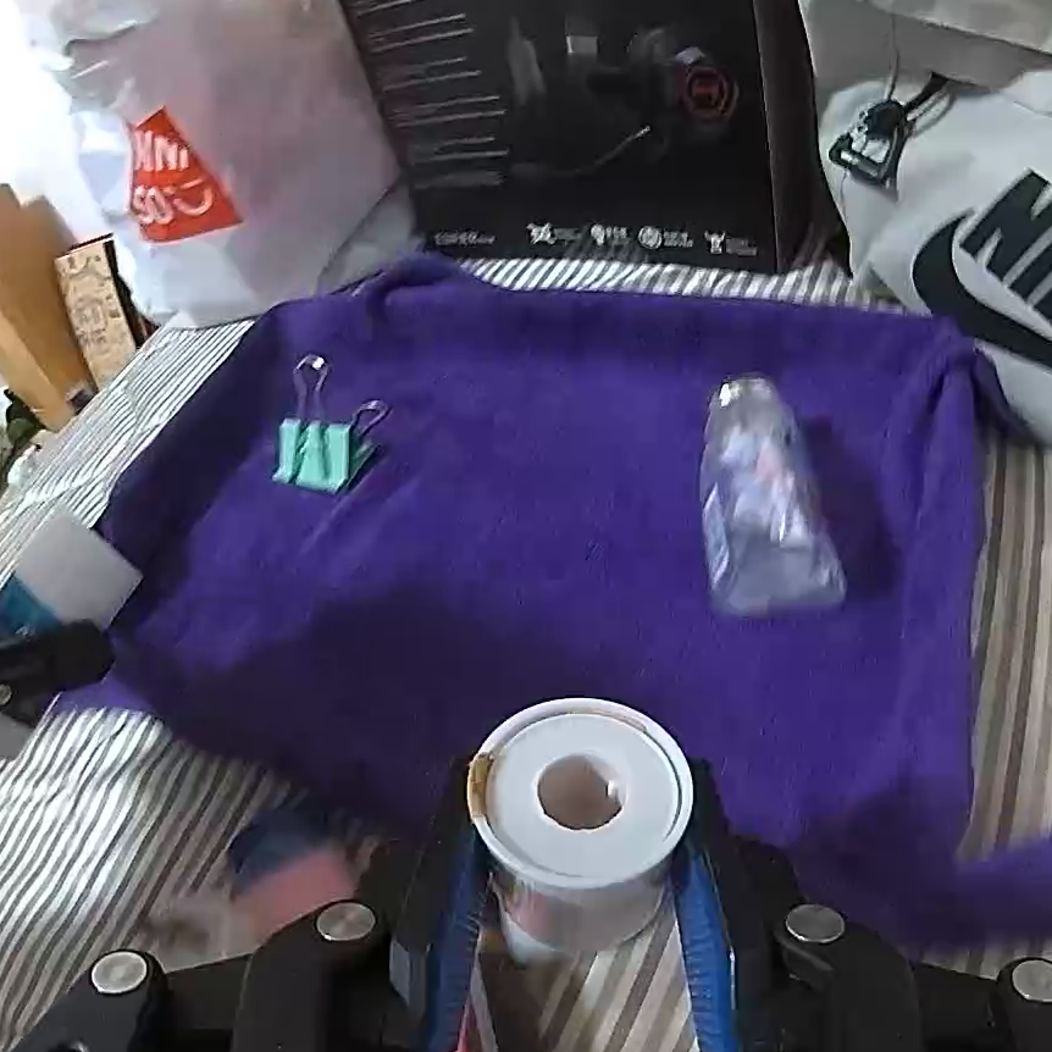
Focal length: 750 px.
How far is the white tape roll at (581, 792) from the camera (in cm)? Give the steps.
True size ~ 2.8 cm
Edges: (489, 851), (693, 790)
Size in the image = sqrt((693 - 489)**2 + (851 - 790)**2) = 213 px
Distance from the camera = focal length * true size / size in the image = 750 * 2.8 / 213 = 9.9 cm
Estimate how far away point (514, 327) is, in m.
0.310
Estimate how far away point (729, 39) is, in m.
0.248
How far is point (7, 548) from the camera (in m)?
0.360
